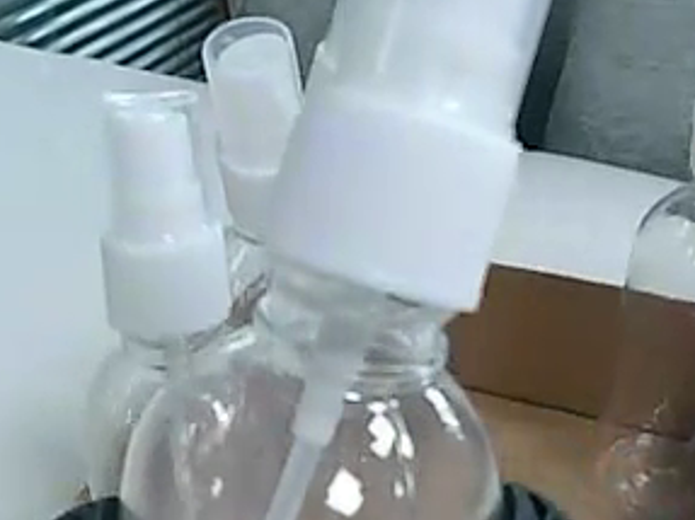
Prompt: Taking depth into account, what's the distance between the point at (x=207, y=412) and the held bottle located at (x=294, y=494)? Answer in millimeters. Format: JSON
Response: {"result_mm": 13}

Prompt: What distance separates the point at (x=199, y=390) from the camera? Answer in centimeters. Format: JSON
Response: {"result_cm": 11.9}

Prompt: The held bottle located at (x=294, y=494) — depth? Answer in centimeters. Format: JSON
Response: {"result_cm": 11.3}

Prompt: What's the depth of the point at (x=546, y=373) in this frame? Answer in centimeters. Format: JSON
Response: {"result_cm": 36.8}

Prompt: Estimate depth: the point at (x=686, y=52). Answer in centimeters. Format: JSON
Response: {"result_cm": 52.3}

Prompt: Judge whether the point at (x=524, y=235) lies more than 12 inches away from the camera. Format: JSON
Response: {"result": true}

